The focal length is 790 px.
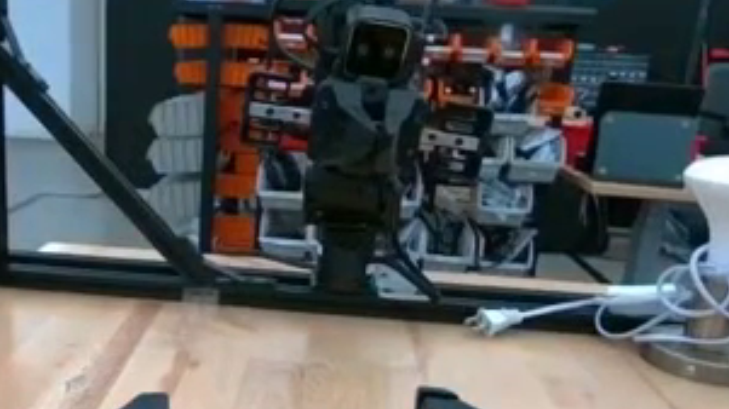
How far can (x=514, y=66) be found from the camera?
233.0cm

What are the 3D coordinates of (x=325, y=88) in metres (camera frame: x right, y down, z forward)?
(-0.031, -0.082, 0.577)

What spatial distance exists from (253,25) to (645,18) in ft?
9.305

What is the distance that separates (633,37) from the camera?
4658mm

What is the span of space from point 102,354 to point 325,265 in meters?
0.246

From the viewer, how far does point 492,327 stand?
0.743 metres

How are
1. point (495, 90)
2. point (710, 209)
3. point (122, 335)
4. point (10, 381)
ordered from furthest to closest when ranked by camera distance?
point (495, 90)
point (710, 209)
point (122, 335)
point (10, 381)

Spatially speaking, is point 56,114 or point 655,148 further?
point 655,148

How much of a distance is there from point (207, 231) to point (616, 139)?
1314mm

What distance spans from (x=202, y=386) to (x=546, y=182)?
196.0cm

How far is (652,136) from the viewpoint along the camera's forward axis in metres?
2.346

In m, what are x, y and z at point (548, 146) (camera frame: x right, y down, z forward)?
(0.500, -0.155, 2.376)

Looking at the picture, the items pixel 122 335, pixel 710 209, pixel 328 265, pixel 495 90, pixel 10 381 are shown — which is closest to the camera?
pixel 10 381

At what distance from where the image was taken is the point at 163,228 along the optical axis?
0.742m

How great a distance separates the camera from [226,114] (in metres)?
2.632

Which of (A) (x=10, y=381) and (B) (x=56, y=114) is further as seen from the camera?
(B) (x=56, y=114)

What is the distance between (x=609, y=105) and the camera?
2.356 m

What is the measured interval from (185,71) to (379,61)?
7.101ft

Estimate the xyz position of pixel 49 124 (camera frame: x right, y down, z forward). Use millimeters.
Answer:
(-297, -78, 711)

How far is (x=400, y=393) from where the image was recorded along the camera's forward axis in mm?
594

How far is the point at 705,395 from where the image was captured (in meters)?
0.659

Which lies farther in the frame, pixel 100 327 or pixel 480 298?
pixel 480 298

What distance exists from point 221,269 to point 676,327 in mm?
415
